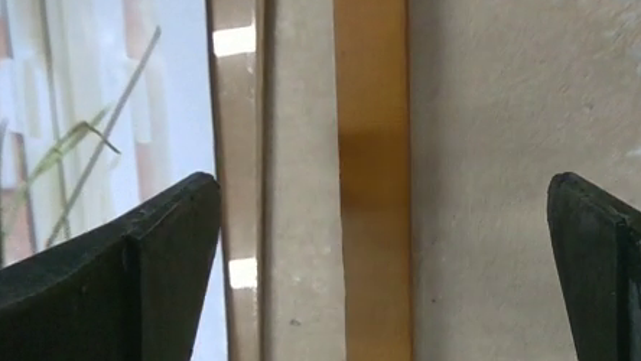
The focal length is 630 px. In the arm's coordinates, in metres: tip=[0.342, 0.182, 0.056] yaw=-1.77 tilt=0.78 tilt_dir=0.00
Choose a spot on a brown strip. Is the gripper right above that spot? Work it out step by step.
Brown strip: at (367, 262)
Where the gripper would land: (401, 165)
Gap right in the image: about -0.010 m
Gap up in the image: about -0.030 m
Image right, in the arm's axes = (cos(yaw), sin(yaw)) = (cos(-1.77), sin(-1.77)) = (-0.198, -0.980)
Image up, in the arm's axes = (-sin(yaw), cos(yaw)) = (0.980, -0.198)
Move = gap right * image right + gap up * image up = -0.010 * (-0.198, -0.980) + (-0.030) * (0.980, -0.198) = (-0.027, 0.016) m
Target = tip + move = (0.342, 0.182) + (-0.027, 0.016) = (0.315, 0.198) m
Distance to move = sqrt((-0.027)^2 + 0.016^2) = 0.031 m
Lined up (within 0.02 m)? 0.031 >= 0.02, so no
